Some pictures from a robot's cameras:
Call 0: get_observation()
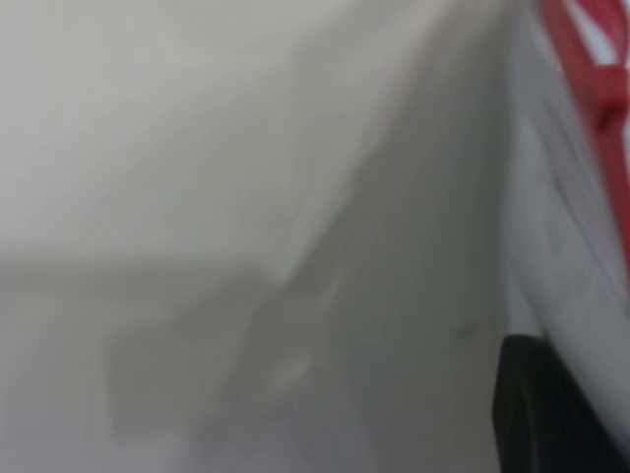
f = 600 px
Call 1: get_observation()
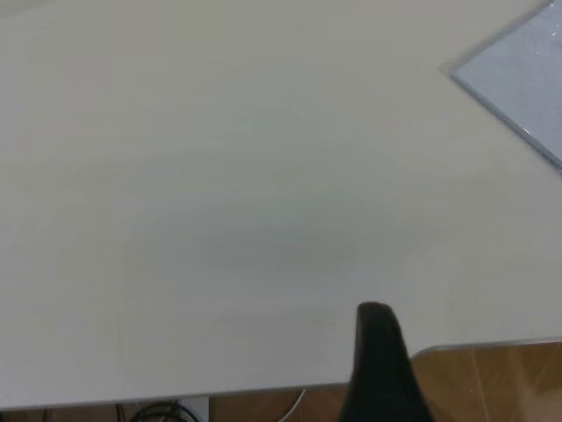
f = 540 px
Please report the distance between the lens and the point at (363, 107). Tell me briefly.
56.8 centimetres.
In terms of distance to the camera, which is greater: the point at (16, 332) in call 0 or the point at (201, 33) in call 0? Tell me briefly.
That would be the point at (201, 33) in call 0.
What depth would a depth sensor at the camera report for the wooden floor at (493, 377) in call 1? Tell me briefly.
The depth is 125.1 centimetres.
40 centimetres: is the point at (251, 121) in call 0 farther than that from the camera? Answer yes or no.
no
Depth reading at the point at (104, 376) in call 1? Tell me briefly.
44.7 centimetres, roughly.
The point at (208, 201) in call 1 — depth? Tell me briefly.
The depth is 52.0 centimetres.
